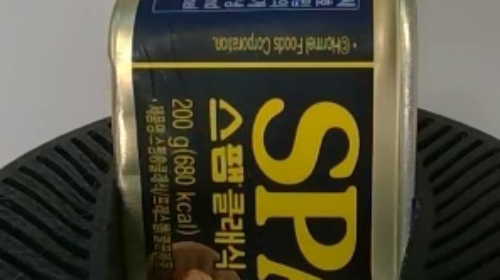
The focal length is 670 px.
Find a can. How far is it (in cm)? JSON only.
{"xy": [264, 102], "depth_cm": 9.6}
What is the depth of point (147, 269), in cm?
10.1
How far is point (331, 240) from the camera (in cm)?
9.9
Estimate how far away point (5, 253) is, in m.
0.084
